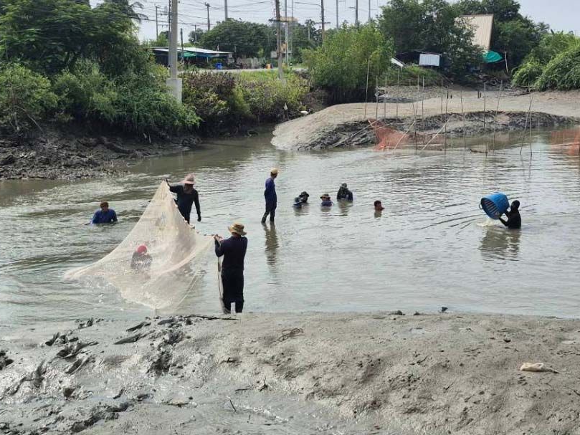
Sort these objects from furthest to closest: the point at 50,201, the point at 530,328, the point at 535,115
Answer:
1. the point at 535,115
2. the point at 50,201
3. the point at 530,328

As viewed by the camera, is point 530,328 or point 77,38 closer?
point 530,328

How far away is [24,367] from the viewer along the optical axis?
23.0ft

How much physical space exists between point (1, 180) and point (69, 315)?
14.2m

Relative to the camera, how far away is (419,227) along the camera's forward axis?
14795mm

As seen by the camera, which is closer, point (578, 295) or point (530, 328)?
point (530, 328)

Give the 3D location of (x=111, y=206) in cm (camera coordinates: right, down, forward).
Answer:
(-452, -27, 1779)

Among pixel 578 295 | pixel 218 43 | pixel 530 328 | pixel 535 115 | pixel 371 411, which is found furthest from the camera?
pixel 218 43

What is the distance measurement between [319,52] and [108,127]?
20517mm

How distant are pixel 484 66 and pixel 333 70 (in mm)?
23628

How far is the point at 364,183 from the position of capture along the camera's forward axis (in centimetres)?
2133

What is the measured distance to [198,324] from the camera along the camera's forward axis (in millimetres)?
7750

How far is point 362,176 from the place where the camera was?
22.8m

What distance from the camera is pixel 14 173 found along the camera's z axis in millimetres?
22620

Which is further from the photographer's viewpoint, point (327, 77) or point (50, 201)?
point (327, 77)

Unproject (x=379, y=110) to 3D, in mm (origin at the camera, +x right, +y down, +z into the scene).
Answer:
(4965, -5920, 39070)

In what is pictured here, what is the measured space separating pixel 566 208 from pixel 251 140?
2140 cm

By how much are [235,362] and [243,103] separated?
31.2 meters

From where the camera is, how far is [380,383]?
5967 millimetres

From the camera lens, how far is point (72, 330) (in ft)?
26.6

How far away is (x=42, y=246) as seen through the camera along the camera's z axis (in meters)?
13.3

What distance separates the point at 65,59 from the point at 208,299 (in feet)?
77.8

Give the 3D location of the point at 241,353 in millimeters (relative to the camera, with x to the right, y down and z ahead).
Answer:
(-467, 1324, 6844)
